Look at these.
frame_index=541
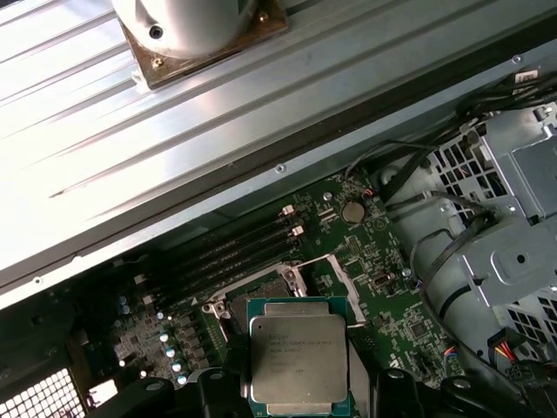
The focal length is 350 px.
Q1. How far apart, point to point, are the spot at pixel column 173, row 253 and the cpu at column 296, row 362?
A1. The segment joining the spot at pixel column 173, row 253 and the cpu at column 296, row 362 has a length of 20.7 centimetres.

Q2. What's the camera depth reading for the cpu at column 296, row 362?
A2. From the lens, the cpu at column 296, row 362 is about 14.9 centimetres away.

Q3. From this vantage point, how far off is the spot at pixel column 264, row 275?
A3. The z-distance from the camera to the spot at pixel column 264, row 275 is 31.9 centimetres.

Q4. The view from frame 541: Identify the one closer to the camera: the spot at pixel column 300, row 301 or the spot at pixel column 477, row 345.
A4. Comparing how far the spot at pixel column 300, row 301 and the spot at pixel column 477, row 345 are from the camera, the nearer is the spot at pixel column 300, row 301.

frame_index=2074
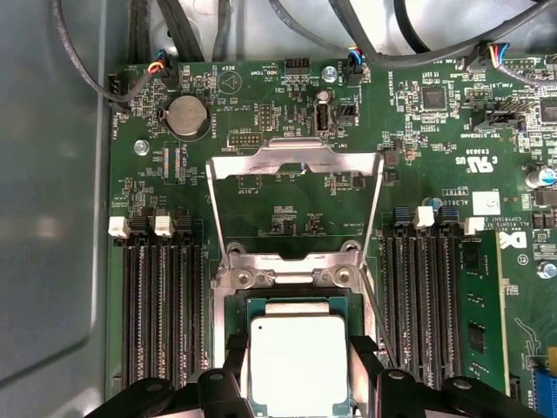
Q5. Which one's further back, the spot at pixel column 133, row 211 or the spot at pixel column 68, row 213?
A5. Of the pair the spot at pixel column 133, row 211 and the spot at pixel column 68, row 213, the one farther out is the spot at pixel column 133, row 211.

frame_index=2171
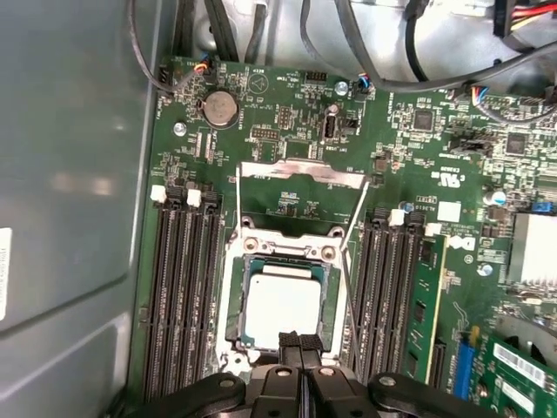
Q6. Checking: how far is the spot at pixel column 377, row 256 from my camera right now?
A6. The spot at pixel column 377, row 256 lies at roughly 20.7 centimetres from the camera.

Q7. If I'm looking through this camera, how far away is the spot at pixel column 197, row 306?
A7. The spot at pixel column 197, row 306 sits 21.0 centimetres from the camera.

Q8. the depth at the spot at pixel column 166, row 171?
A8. The z-distance from the camera to the spot at pixel column 166, row 171 is 21.0 centimetres.

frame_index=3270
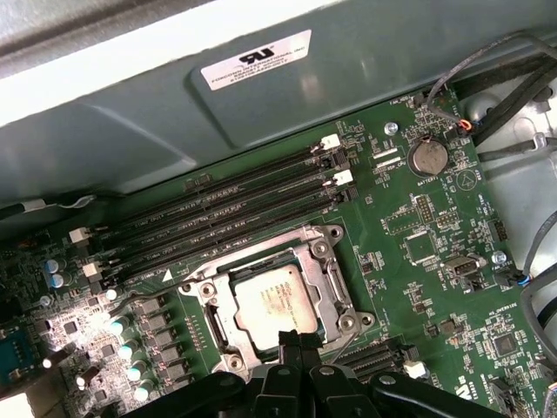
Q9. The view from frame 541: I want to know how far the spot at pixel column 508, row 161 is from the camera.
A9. In camera coordinates, the spot at pixel column 508, row 161 has a depth of 24.4 centimetres.

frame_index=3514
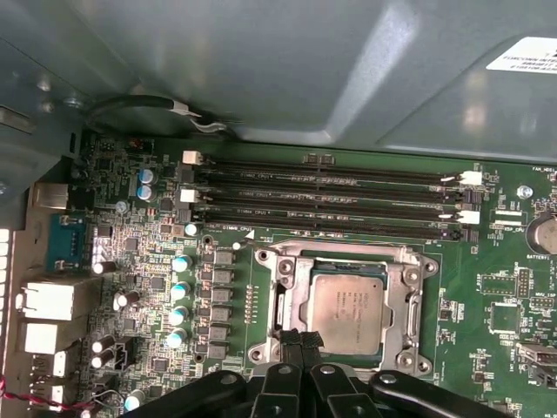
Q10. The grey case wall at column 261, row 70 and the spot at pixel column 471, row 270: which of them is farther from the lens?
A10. Out of the grey case wall at column 261, row 70 and the spot at pixel column 471, row 270, the one further from the camera is the spot at pixel column 471, row 270.

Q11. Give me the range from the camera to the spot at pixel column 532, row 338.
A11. The camera sees the spot at pixel column 532, row 338 at a depth of 19.4 centimetres.

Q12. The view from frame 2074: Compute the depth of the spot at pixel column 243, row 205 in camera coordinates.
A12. The distance from the camera to the spot at pixel column 243, row 205 is 16.9 centimetres.

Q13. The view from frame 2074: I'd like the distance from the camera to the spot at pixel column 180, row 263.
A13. By my estimate, the spot at pixel column 180, row 263 is 16.4 centimetres from the camera.

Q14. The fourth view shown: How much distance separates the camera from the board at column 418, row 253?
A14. From the lens, the board at column 418, row 253 is about 20.5 centimetres away.

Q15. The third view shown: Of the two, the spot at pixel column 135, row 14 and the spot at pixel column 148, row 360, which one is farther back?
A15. Out of the spot at pixel column 135, row 14 and the spot at pixel column 148, row 360, the one further from the camera is the spot at pixel column 148, row 360.

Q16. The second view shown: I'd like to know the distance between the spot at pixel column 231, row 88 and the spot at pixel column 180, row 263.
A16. The distance from the spot at pixel column 231, row 88 to the spot at pixel column 180, row 263 is 9.1 centimetres.

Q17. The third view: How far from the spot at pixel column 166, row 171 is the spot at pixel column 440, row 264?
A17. The estimated distance from the spot at pixel column 166, row 171 to the spot at pixel column 440, row 264 is 16.5 centimetres.

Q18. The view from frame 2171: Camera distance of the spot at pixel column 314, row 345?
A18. The scene depth at the spot at pixel column 314, row 345 is 13.9 centimetres.

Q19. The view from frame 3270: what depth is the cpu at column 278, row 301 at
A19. The cpu at column 278, row 301 sits 19.8 centimetres from the camera.

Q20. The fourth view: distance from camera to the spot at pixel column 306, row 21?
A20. Looking through the camera, the spot at pixel column 306, row 21 is about 8.2 centimetres away.

